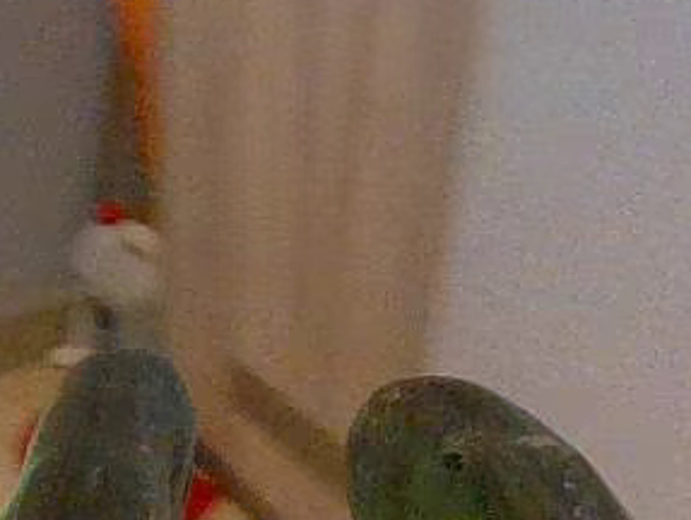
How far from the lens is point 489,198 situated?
46.7 centimetres

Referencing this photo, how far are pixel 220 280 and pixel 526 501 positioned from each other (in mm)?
883

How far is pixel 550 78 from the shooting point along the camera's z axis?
425mm

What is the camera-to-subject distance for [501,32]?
437mm

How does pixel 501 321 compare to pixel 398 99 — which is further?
pixel 398 99

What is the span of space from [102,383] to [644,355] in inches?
14.49

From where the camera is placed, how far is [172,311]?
1034mm

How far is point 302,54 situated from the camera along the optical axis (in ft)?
2.522

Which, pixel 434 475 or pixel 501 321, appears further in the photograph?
pixel 501 321

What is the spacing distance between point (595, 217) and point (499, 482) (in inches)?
14.23

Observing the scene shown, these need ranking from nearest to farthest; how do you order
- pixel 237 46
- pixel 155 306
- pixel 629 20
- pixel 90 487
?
pixel 90 487, pixel 629 20, pixel 237 46, pixel 155 306

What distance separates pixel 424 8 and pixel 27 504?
61.9 centimetres

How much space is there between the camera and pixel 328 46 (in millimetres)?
740

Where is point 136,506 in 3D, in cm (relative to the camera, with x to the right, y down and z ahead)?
(-1.5, 1.8, 6.8)

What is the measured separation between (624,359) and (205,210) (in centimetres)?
56.9

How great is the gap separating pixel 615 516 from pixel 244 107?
2.611 feet

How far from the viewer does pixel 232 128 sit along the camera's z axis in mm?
866

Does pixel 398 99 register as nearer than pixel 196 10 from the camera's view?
Yes

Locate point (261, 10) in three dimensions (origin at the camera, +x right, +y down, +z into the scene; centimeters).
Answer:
(-7.0, -19.8, 79.6)

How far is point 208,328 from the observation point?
98.5cm

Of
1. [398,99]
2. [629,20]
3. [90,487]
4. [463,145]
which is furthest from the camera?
[398,99]

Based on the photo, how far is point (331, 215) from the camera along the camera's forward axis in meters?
0.795

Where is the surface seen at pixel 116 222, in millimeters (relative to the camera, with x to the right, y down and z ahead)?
(-274, -44, 1149)
